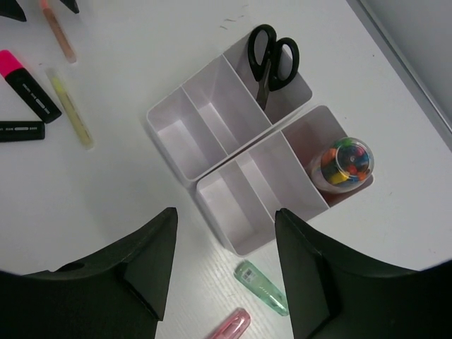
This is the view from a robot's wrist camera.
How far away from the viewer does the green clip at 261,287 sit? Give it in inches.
Roughly 14 inches.
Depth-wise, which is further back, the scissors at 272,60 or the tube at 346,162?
The scissors.
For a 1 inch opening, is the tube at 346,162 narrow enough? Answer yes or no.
No.
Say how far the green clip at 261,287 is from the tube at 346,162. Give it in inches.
Roughly 8 inches.
